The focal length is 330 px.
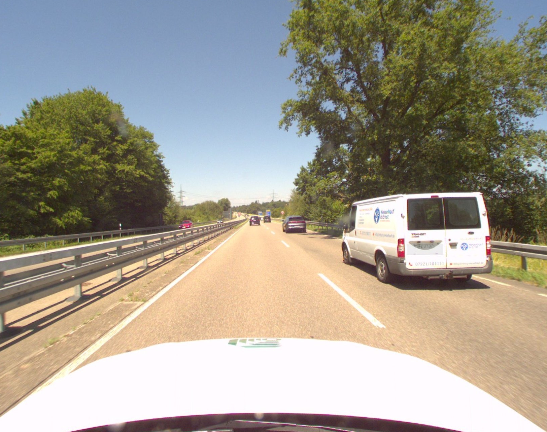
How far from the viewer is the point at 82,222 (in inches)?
1086

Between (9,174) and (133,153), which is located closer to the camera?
(9,174)

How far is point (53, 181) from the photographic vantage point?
2453cm

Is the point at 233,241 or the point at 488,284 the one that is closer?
the point at 488,284

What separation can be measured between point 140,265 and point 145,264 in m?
0.41

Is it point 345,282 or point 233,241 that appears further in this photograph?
point 233,241

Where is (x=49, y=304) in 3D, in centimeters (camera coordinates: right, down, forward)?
(-413, 162, 574)

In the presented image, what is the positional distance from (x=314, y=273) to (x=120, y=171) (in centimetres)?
3248

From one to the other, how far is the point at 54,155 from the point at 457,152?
2998 centimetres

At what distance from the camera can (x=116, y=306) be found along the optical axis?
18.1 ft

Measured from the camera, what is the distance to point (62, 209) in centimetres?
2575

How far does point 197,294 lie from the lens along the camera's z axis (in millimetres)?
6364

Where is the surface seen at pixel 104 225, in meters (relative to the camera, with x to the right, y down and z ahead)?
(-17.92, 0.98, 33.20)

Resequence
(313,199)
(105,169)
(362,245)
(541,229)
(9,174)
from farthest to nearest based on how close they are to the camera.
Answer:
(313,199), (105,169), (9,174), (541,229), (362,245)

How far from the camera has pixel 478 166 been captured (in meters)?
22.7

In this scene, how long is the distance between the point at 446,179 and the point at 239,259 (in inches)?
511

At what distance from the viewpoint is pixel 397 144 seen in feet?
66.1

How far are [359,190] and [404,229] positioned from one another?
19.1 m

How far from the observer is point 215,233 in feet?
98.7

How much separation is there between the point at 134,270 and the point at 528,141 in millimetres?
19522

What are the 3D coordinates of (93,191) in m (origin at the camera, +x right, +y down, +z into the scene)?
(-18.98, -2.56, 33.04)

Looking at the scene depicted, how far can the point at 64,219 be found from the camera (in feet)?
81.6

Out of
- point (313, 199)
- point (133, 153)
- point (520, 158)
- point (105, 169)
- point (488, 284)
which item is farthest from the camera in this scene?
point (313, 199)
